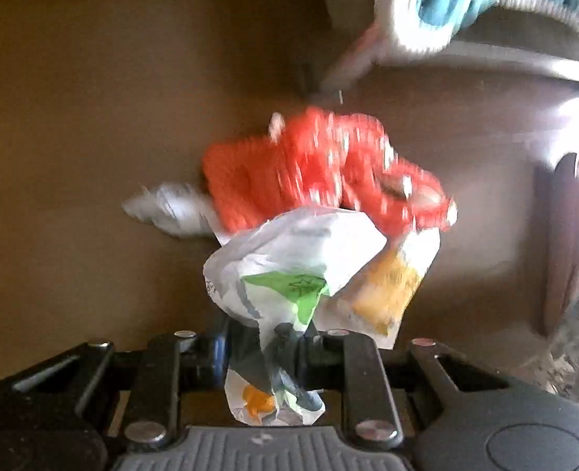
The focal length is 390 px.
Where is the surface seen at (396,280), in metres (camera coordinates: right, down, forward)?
(0.084, 0.035, 0.300)

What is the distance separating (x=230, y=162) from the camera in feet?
1.00

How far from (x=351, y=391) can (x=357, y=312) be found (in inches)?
8.70

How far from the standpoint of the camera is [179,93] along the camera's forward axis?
317mm

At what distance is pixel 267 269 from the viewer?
0.409 feet

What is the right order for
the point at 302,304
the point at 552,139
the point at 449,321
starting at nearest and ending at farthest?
the point at 302,304, the point at 449,321, the point at 552,139

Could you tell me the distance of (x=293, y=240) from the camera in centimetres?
12.6

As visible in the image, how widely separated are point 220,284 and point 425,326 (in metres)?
0.32

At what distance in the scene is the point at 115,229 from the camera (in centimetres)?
30.1

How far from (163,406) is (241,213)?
0.22m

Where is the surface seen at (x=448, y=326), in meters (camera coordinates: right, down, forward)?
(0.172, 0.098, 0.394)

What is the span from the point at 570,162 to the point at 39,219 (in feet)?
2.02

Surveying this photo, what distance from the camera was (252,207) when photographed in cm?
28.4

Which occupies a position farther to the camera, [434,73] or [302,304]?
[434,73]

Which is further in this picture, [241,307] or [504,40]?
[504,40]

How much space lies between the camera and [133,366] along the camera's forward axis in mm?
88

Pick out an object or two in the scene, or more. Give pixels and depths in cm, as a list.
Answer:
- crumpled white-and-green wrapper (291, 270): 12.3 cm

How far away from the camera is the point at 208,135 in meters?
0.33
